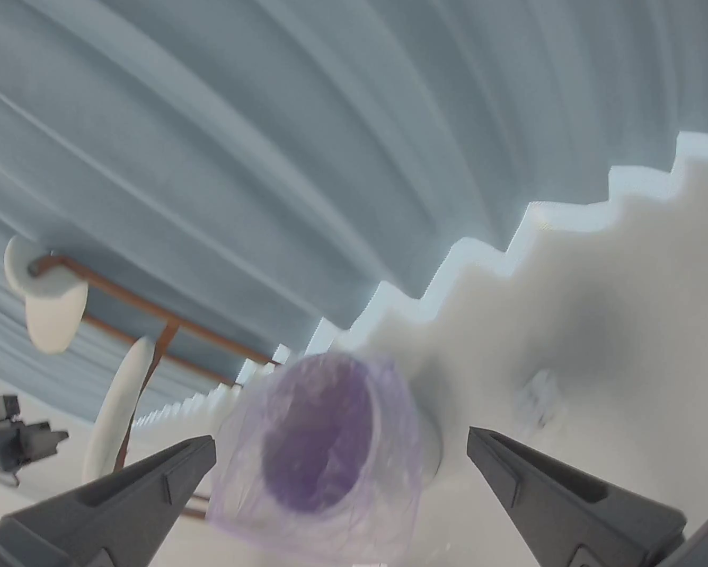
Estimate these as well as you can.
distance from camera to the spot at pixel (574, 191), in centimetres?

Roughly 44.2 centimetres from the viewpoint.

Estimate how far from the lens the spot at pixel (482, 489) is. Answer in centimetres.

Estimated at 34.7 centimetres.

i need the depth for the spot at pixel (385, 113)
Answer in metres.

0.406 metres from the camera.

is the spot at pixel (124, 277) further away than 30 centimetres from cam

yes

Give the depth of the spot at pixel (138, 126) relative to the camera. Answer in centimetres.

I'd estimate 35.1 centimetres.

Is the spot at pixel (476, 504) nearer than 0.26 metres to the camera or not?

no

